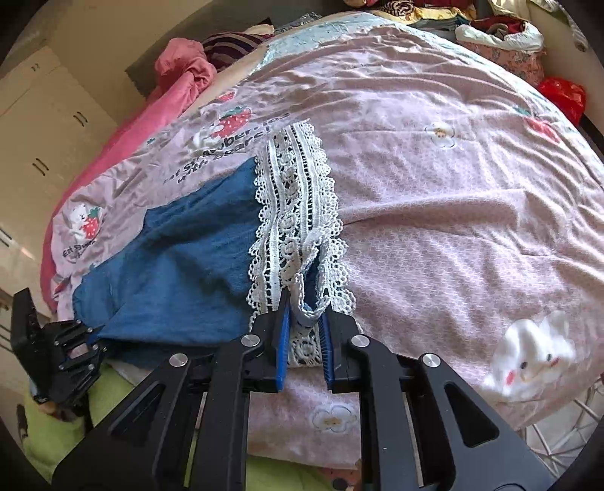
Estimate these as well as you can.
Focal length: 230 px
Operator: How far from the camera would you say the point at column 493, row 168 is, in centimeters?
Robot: 14.1 cm
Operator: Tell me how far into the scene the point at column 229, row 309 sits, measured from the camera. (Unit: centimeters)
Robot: 17.5 cm
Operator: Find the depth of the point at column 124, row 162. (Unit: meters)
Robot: 0.555 m
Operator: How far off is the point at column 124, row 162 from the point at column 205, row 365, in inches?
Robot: 30.8 in
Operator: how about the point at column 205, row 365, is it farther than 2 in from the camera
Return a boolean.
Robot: True
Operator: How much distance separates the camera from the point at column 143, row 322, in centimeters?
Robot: 18.9 cm
